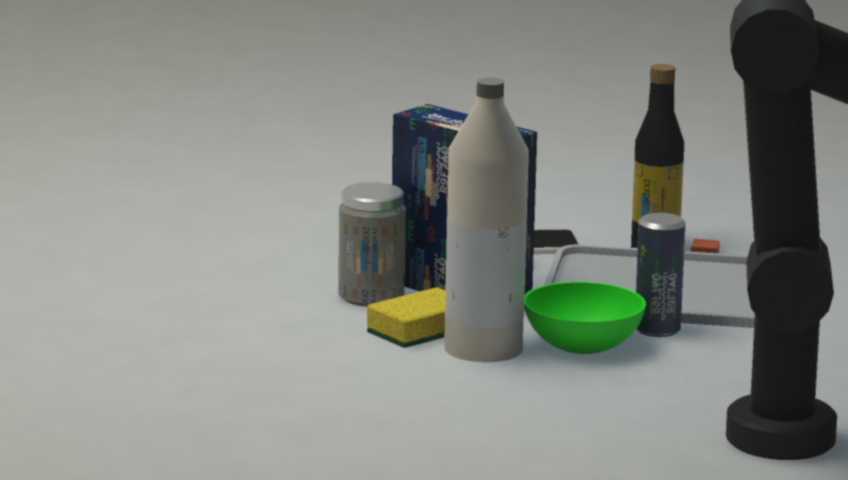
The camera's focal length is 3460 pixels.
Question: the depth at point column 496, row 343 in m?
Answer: 3.84 m.

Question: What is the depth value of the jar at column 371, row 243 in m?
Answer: 3.98 m.

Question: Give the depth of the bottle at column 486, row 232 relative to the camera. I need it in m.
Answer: 3.79 m.

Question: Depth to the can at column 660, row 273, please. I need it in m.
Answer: 3.90 m.

